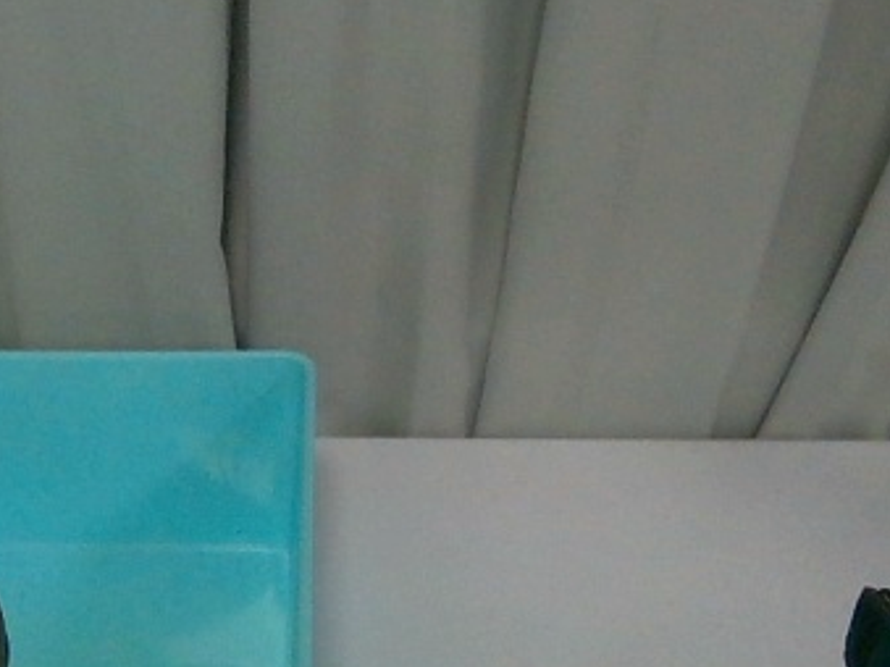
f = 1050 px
> Right or left: which way to slide the gripper toward the teal bin seen at (122, 492)?
Should be left.
> Report the depth value at the teal bin seen at (122, 492). Give it in centimeters.
Somewhere near 47.3 centimetres.
